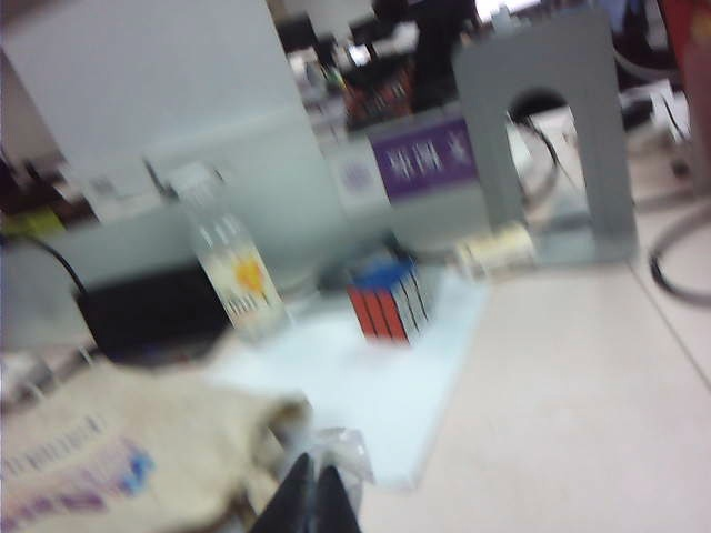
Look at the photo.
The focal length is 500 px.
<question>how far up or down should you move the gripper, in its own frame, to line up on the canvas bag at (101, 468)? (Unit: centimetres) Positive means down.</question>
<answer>+30.9</answer>
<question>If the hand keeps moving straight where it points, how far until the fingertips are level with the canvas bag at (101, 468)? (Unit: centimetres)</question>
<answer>22.4</answer>
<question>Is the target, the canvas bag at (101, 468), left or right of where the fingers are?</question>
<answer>left</answer>
